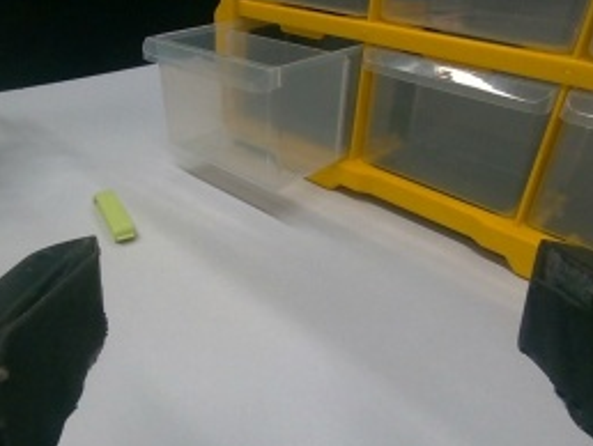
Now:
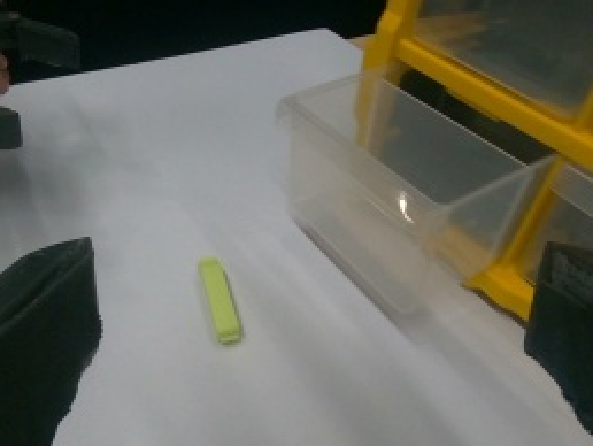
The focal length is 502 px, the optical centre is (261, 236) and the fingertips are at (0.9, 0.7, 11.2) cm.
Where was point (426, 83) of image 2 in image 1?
[267, 30]
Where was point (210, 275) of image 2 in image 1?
[105, 200]
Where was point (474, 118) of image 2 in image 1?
[305, 40]
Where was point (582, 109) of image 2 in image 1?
[369, 5]
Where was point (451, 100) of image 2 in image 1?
[287, 35]
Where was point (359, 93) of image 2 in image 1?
[217, 41]
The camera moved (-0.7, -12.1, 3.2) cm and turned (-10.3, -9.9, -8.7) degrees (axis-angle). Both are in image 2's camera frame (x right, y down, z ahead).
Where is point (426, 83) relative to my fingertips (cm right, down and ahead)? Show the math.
Same point in image 1: (267, 30)
Lens distortion: small
Without the rotation = (267, 30) rotated by (10.3, 9.9, 8.7) degrees = (402, -81)
Parallax in y = -81 - 83 = -164 px
Pixels from centre = -81 - 236 = -317 px
Depth = (focal length · move down - pixels from centre · move ahead) / parallax = (502 · (-12.1) - (-317) · 3.2) / (-164) = (-6074.2 - (-1014.4)) / (-164) = -5059.8 / (-164) = 30.9 cm
Right of the camera = (x - centre x) · depth / focal length = (426 - 261) · 30.9 / 502 = 10.2 cm
Down from the camera = (y - centre y) · depth / focal length = (83 - 236) · 30.9 / 502 = -9.4 cm
From the fingertips = (right, down, depth) - fingertips = (10.2, -9.4, 30.9) - (0.9, 0.7, 11.2) = (9.3, -10.1, 19.7) cm
Would the fingertips close on that exact spot? no
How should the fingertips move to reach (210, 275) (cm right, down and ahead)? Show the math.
Same point in image 1: (105, 200)
Lens distortion: small
Without the rotation = (105, 200) rotated by (10.3, 9.9, 8.7) degrees = (206, 93)
Parallax in y = 93 - 275 = -182 px
Pixels from centre = 93 - 236 = -143 px
Depth = (focal length · move down - pixels from centre · move ahead) / parallax = (502 · (-12.1) - (-143) · 3.2) / (-182) = (-6074.2 - (-457.6)) / (-182) = -5616.6 / (-182) = 30.9 cm
Right of the camera = (x - centre x) · depth / focal length = (210 - 261) · 30.9 / 502 = -3.1 cm
Down from the camera = (y - centre y) · depth / focal length = (275 - 236) · 30.9 / 502 = 2.4 cm
From the fingertips = (right, down, depth) - fingertips = (-3.1, 2.4, 30.9) - (0.9, 0.7, 11.2) = (-4.0, 1.7, 19.7) cm
Would the fingertips close on that exact spot? no
